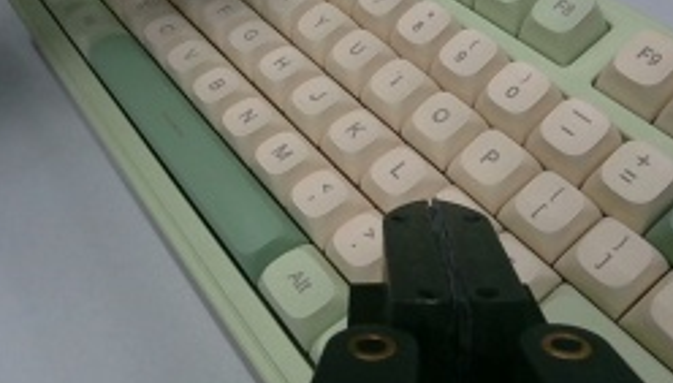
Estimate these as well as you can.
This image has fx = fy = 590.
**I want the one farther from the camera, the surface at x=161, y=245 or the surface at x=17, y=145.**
The surface at x=17, y=145 lies farther out.

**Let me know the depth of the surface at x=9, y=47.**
Looks like 27.7 centimetres.

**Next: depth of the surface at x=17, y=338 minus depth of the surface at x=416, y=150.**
The surface at x=17, y=338 is 2.7 centimetres farther back.

